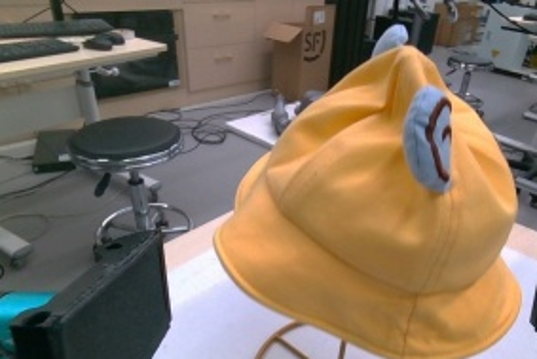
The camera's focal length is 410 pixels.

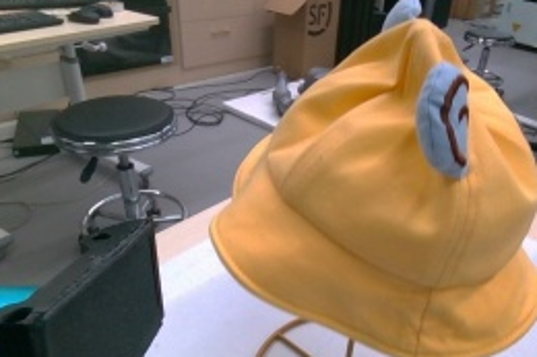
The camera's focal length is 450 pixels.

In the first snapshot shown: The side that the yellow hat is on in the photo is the right.
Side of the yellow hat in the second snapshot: right.
